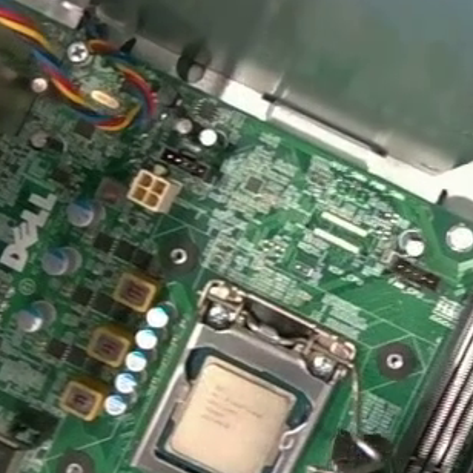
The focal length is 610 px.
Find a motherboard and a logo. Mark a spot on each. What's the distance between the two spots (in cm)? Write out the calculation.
Motherboard: at (163, 309), depth ≈ 18.6 cm
Logo: at (34, 220), depth ≈ 19.2 cm
Difference across the image ≈ 5.1 cm
Depth difference = 19.2 - 18.6 = 0.6 cm
Straight-line distance = √(difference across the image² + depth difference²) = √(5.1² + 0.6²) = 5.1 cm
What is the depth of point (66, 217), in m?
0.19
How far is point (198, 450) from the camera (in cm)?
18.6
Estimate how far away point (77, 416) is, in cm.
18.4
